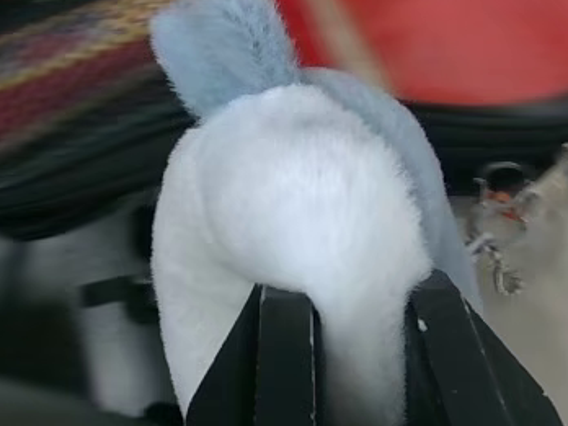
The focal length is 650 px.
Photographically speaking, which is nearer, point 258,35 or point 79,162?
point 258,35

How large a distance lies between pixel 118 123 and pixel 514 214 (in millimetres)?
113

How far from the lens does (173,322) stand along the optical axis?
114 mm

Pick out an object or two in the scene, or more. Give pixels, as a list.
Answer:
- small metal fitting (497, 226)

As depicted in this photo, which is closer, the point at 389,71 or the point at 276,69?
the point at 276,69

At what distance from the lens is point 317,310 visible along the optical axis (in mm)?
76

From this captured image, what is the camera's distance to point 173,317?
4.48 inches

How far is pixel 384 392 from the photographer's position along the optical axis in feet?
0.24

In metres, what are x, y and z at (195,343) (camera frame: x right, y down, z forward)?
(-0.015, 0.022, 0.108)

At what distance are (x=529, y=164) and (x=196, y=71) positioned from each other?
112 millimetres

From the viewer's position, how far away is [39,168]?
171 mm

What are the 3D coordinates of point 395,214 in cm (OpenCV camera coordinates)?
(1.4, 0.0, 8.0)

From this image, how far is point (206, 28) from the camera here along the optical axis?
10.0 cm

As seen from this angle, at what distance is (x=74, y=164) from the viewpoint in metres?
0.17

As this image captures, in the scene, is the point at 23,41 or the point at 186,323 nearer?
the point at 186,323

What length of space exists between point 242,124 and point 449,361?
4.3cm

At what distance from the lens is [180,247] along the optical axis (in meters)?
0.10
